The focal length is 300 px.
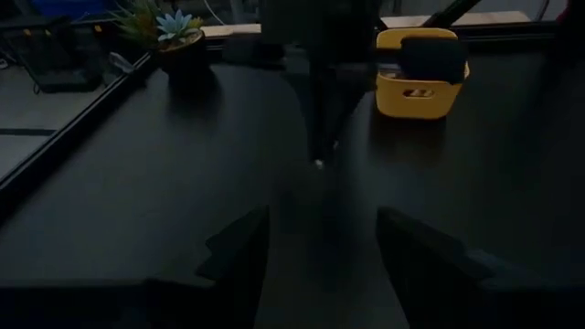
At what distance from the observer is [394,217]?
9.4cm

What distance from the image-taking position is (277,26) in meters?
0.181

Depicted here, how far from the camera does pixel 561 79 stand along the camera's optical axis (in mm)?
408

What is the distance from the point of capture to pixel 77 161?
15.25 inches

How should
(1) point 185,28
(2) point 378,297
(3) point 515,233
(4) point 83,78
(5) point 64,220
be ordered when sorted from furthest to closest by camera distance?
(4) point 83,78
(1) point 185,28
(5) point 64,220
(3) point 515,233
(2) point 378,297

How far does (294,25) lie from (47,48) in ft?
9.158

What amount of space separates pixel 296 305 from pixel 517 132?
1.043ft

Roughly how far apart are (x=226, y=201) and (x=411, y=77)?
212mm

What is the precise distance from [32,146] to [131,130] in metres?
2.020

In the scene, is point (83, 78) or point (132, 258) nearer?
point (132, 258)

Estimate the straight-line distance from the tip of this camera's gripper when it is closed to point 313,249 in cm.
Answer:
16.3

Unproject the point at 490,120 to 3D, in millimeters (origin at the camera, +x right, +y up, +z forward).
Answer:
(242, 58, 363)

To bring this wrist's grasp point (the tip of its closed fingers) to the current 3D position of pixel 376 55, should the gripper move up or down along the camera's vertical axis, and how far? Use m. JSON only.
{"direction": "up", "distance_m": 0.104}

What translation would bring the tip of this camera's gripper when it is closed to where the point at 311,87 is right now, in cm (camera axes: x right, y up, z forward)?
(0.3, 8.3, 12.7)

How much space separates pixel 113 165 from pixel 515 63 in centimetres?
59.6

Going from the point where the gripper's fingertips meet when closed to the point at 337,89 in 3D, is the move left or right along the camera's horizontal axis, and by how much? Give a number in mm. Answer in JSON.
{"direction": "right", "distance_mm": 23}

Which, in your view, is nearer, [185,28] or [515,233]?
[515,233]

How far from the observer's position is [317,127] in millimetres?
253

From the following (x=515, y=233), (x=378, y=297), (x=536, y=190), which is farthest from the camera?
(x=536, y=190)

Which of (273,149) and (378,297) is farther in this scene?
(273,149)

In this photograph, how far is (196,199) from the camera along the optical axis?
12.57 inches

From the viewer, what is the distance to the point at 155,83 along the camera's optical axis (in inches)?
20.51

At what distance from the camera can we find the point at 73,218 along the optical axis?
0.317 meters

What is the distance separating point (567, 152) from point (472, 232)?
16.4 cm

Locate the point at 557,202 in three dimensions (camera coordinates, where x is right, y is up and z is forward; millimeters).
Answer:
(243, -33, 271)

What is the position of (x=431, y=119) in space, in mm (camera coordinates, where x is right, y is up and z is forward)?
(174, 60, 373)

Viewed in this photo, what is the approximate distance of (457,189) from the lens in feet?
0.960
